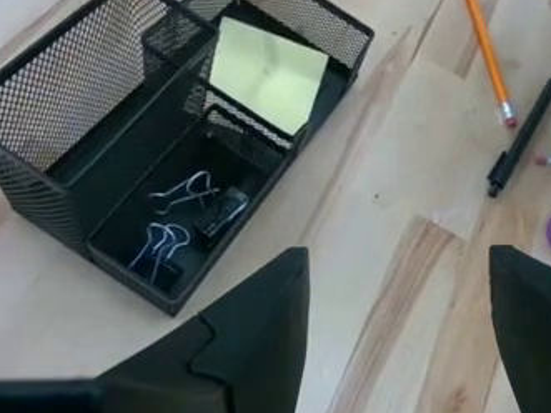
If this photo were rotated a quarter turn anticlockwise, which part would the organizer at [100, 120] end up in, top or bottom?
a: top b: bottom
b: bottom
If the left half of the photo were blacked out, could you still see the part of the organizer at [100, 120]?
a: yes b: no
b: no
